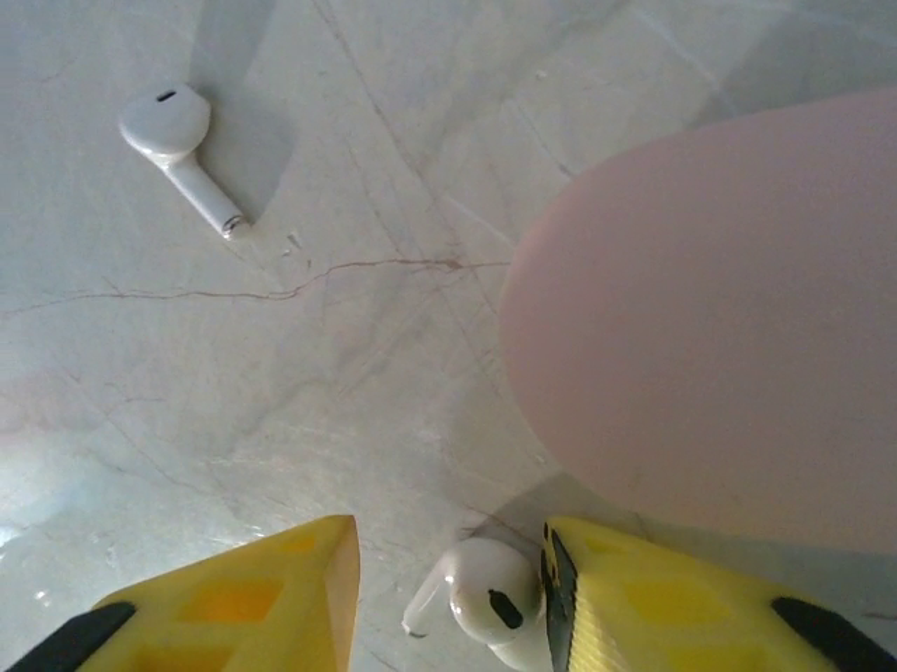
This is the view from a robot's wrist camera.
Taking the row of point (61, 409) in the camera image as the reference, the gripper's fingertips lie below it.
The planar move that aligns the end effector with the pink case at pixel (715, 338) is 2 cm to the right and 5 cm up.
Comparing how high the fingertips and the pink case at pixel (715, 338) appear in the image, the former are lower.
